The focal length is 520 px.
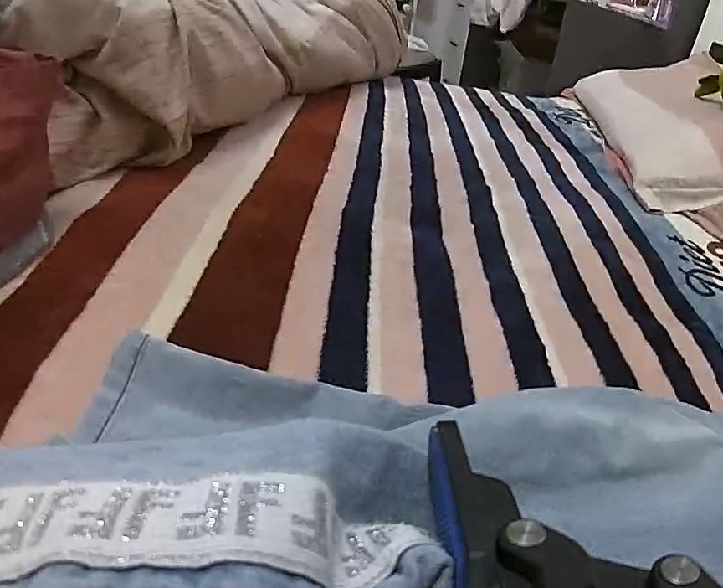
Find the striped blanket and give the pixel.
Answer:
[385,242]

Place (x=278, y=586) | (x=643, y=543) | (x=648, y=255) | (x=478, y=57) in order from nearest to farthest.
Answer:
(x=278, y=586)
(x=643, y=543)
(x=648, y=255)
(x=478, y=57)

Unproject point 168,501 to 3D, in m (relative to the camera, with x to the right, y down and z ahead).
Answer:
(-0.032, 0.034, 0.075)

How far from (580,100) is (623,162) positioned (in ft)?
1.39

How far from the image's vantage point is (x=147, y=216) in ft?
1.54

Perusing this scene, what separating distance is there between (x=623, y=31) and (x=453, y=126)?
2.499 ft

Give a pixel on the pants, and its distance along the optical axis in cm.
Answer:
(594, 477), 25.7 cm

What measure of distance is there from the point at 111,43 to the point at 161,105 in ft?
0.31

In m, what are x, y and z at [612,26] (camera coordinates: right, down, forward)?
(0.676, -0.733, 1.137)

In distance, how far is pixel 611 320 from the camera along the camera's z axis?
0.42m

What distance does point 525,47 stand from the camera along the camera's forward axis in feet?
5.43

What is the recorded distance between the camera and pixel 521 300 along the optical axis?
43.6cm

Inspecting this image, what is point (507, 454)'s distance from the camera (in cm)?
26.0

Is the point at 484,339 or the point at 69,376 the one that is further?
the point at 484,339

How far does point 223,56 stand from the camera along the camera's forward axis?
1.904ft

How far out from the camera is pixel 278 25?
69.8cm

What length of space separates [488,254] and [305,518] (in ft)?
1.47

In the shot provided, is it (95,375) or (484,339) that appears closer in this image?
(95,375)

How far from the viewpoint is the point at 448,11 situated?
8.187 feet
